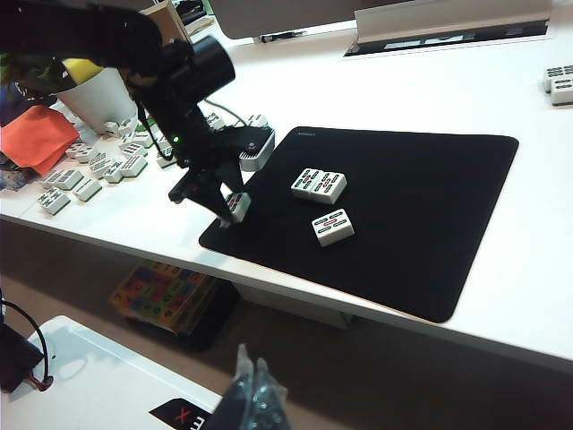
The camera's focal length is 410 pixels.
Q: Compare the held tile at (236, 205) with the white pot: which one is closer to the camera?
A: the held tile
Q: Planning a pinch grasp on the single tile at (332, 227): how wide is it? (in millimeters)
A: ~43 millimetres
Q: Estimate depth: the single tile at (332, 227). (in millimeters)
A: ~494 millimetres
